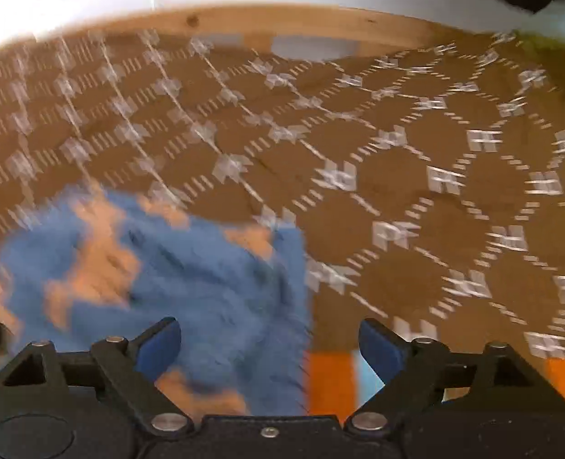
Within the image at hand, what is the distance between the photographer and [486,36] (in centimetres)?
36.9

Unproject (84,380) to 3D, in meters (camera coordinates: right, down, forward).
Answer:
(-0.048, 0.037, 0.068)

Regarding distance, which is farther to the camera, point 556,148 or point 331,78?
point 331,78

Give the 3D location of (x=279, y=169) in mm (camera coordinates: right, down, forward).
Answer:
(-3, -56, 316)

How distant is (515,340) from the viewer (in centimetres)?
17.2

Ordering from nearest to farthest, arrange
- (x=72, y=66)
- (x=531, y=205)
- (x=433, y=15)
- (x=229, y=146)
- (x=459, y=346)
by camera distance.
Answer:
(x=459, y=346) → (x=531, y=205) → (x=229, y=146) → (x=72, y=66) → (x=433, y=15)

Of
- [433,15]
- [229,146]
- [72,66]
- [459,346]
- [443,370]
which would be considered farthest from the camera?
[433,15]

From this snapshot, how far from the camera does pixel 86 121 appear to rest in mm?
381

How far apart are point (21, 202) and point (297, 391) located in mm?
335

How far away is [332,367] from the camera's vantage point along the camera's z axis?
17.5cm

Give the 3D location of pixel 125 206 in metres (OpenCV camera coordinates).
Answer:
(-0.137, -0.021, 0.276)

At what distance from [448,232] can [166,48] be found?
488 mm

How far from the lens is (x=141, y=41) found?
47.9 centimetres

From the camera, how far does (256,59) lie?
49.8 centimetres

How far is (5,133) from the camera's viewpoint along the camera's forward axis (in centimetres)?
30.5

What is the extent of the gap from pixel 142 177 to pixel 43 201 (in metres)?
0.116

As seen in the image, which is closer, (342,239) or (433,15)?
(342,239)

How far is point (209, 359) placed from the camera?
158mm

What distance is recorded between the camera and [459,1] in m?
0.464

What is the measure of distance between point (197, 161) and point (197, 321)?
0.685 ft

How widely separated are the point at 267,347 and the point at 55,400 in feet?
0.423

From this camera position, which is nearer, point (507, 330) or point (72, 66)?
point (507, 330)

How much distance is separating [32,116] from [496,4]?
79.4 cm
